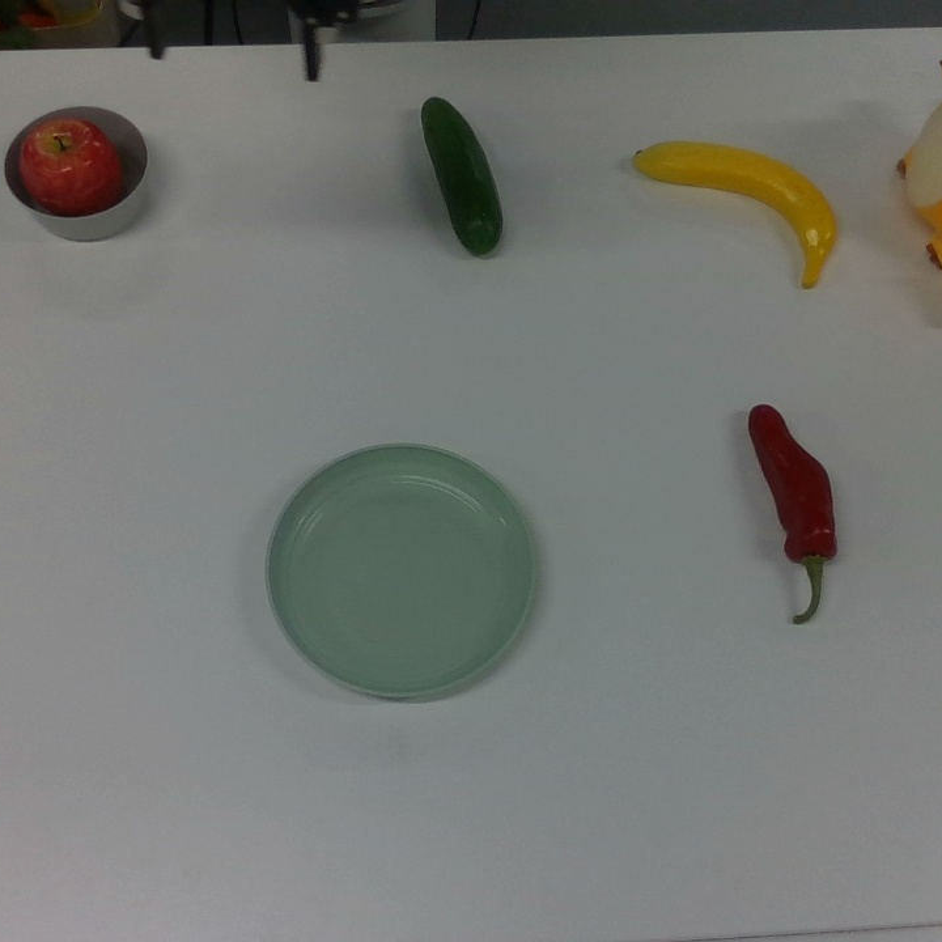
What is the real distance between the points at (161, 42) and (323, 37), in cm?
10.1
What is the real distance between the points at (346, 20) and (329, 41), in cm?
3.1
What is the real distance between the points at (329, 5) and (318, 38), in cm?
2.3
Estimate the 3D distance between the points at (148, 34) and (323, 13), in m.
0.106
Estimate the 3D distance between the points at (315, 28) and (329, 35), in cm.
1.9
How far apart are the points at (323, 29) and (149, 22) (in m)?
0.100
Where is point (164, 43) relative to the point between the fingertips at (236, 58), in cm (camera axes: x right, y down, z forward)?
-4.2, -0.8, -0.1
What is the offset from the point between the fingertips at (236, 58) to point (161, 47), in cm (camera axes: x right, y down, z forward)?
-4.3, -0.5, -0.3
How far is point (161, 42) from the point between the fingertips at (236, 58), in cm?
4.4
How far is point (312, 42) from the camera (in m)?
0.661
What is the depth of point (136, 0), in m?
0.652
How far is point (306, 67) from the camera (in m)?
0.675
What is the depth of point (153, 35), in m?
0.673
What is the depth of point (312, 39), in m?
0.660
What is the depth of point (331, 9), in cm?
64.5
